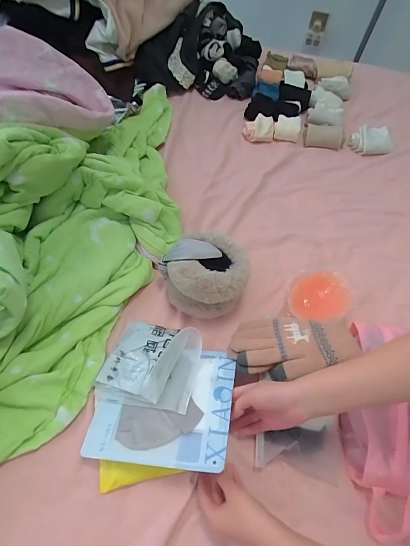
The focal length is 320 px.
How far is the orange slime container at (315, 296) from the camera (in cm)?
60.2
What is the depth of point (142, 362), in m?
0.488
